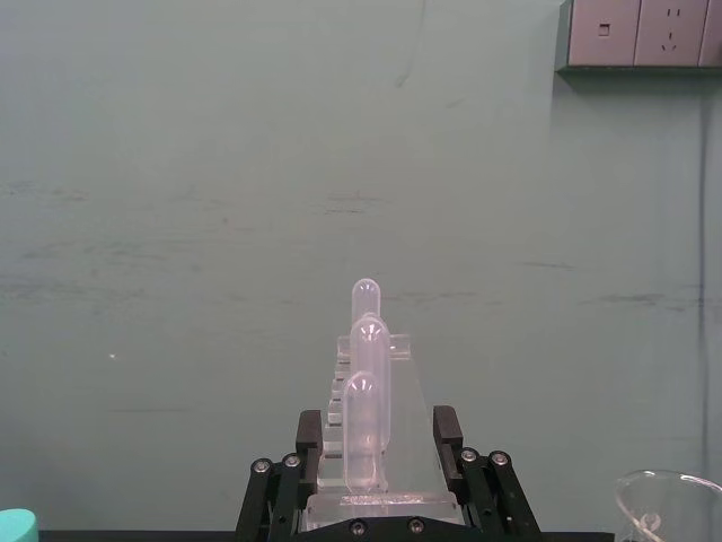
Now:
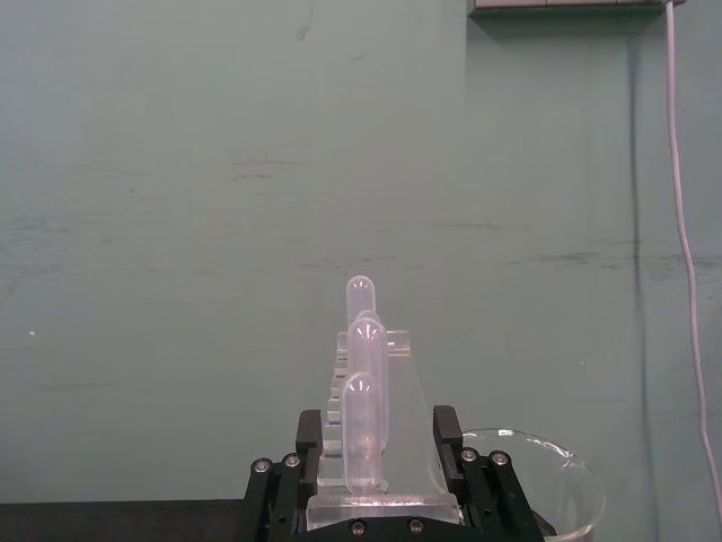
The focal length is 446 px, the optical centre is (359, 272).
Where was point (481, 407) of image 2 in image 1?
[547, 441]
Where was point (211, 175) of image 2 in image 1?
[305, 209]
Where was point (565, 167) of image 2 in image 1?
[638, 214]
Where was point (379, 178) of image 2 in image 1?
[465, 219]
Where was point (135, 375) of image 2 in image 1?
[210, 401]
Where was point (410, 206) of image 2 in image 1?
[492, 245]
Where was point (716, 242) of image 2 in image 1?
out of view
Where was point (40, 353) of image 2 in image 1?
[117, 376]
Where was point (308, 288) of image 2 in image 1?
[390, 321]
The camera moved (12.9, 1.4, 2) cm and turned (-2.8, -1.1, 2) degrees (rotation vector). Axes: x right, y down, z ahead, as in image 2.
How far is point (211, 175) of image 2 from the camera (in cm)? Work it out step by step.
Same point in image 1: (305, 209)
Lens distortion: small
Corrected for the turn = (305, 209) rotated by (2.8, 1.1, -2) degrees = (311, 189)
Disparity in x = 311 - 211 = 100 px
Pixels from centre = 311 - 359 = -48 px
Depth = (focal length * move right - pixels from centre * move ahead) / disparity = (446 * 12.9 - (-48) * 2) / 100 = (5753.4 - (-96)) / 100 = 5849.4 / 100 = 58.5 cm
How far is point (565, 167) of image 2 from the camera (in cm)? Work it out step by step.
Same point in image 1: (638, 214)
Lens distortion: small
Corrected for the turn = (638, 214) rotated by (2.8, 1.1, -2) degrees = (650, 181)
Disparity in x = 650 - 565 = 85 px
Pixels from centre = 650 - 359 = 291 px
Depth = (focal length * move right - pixels from centre * move ahead) / disparity = (446 * 12.9 - 291 * 2) / 85 = (5753.4 - 582) / 85 = 5171.4 / 85 = 60.8 cm
